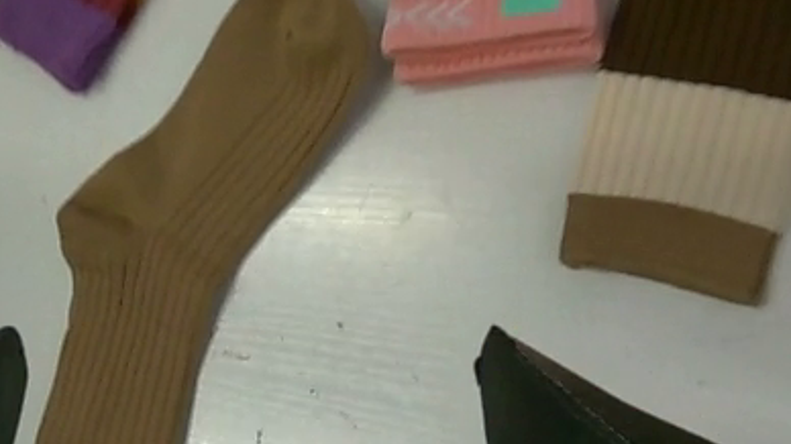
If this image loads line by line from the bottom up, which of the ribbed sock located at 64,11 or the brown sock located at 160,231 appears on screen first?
the brown sock
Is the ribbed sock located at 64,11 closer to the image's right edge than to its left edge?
no
